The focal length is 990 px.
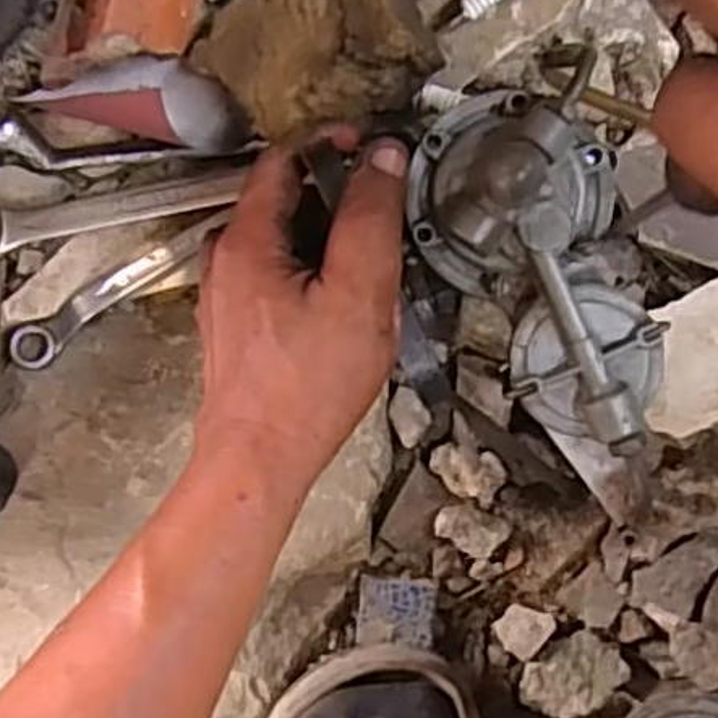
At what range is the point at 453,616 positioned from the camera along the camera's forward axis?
1.690 ft

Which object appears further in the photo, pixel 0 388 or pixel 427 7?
pixel 0 388

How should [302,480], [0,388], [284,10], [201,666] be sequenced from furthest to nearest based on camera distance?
[0,388], [284,10], [302,480], [201,666]

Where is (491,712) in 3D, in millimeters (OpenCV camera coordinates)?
(69, 183, 513)

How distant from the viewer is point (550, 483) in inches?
19.35

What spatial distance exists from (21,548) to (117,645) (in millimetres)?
207

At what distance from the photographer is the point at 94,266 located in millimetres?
495

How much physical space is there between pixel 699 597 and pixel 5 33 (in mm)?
437

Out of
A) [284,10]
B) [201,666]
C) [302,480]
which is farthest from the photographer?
[284,10]

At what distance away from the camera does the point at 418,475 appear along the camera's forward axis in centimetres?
50.1

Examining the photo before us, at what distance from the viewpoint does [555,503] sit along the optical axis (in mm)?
505

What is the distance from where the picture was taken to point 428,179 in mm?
373

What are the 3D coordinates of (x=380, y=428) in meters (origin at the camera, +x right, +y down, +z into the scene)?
(0.010, 0.035, 0.490)

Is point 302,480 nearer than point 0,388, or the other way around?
point 302,480

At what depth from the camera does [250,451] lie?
1.117 feet

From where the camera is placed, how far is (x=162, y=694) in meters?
0.304

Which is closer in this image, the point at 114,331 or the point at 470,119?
the point at 470,119

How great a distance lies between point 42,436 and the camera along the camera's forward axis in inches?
19.31

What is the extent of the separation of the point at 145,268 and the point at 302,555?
15.9cm

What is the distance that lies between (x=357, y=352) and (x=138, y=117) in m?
0.158

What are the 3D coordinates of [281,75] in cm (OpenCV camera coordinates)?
(-3.3, -12.0, 42.1)

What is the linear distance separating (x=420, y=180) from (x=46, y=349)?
8.99 inches

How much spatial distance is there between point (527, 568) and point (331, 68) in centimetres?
26.7
